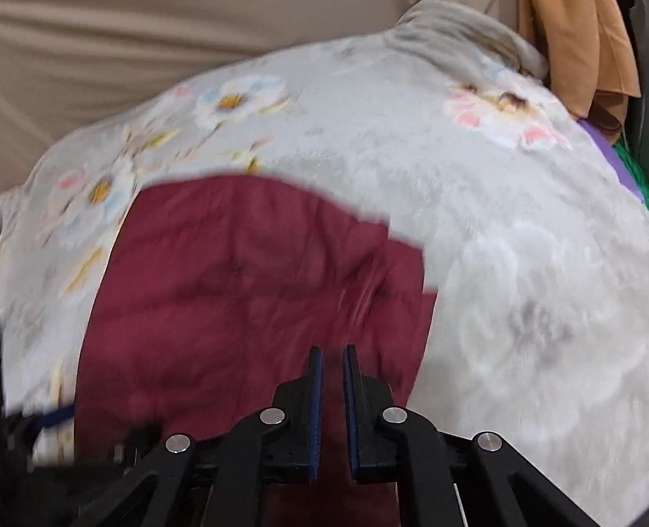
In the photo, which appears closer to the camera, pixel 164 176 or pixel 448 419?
pixel 448 419

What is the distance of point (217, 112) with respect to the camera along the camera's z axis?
0.476 meters

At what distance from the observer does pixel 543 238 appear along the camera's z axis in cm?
26.1

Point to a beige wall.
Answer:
[184, 25]

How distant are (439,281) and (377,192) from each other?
0.415ft

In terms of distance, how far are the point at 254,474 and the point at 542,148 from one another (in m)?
0.470

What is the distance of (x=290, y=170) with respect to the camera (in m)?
0.377

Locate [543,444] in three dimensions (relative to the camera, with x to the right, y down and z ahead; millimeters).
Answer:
(162, 131, 153)

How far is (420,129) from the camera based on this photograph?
375 millimetres

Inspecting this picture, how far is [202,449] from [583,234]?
1.230ft

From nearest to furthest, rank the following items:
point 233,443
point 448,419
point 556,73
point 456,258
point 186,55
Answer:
point 233,443 → point 448,419 → point 456,258 → point 556,73 → point 186,55

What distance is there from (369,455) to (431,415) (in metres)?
0.154

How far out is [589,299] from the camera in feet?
0.681

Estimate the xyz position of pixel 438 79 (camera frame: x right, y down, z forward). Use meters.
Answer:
(0.191, -0.322, 0.435)

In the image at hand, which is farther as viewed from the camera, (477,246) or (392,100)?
(392,100)

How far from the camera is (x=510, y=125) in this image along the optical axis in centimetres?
36.4

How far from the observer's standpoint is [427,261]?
26.8cm

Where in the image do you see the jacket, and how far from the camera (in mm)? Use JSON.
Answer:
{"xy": [243, 295], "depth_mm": 192}

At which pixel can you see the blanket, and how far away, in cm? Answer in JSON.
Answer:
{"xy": [530, 270], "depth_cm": 24.5}

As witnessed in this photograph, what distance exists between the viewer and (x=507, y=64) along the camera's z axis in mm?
419
